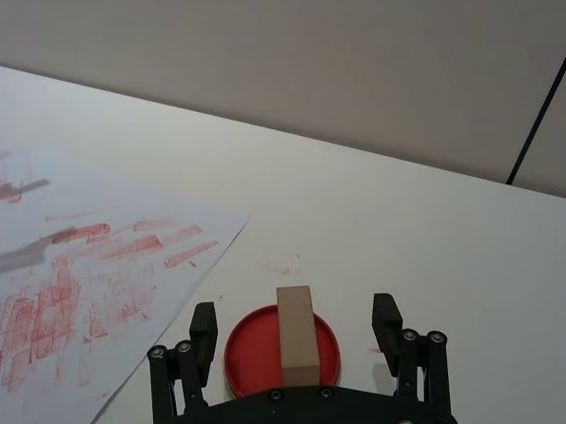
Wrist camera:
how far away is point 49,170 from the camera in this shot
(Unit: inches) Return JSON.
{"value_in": 14.2}
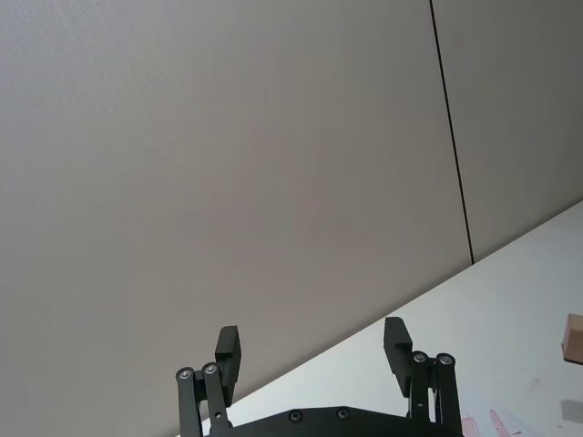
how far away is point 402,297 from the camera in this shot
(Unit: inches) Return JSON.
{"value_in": 19.5}
